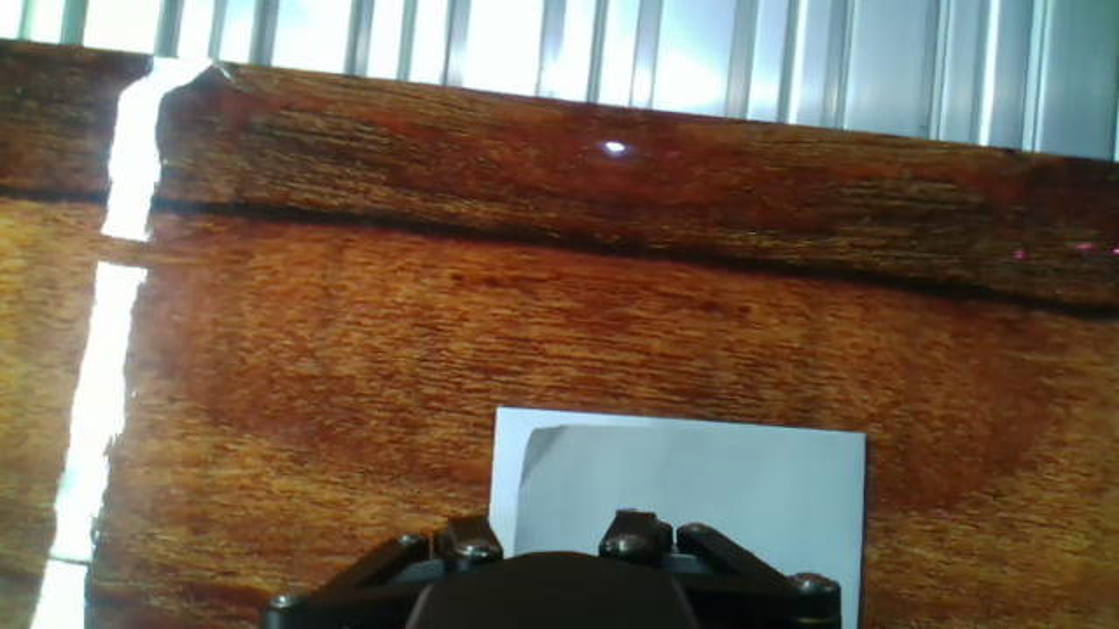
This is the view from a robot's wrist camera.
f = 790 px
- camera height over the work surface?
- around 32.4 cm
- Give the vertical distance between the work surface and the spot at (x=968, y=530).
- around 0.0 cm
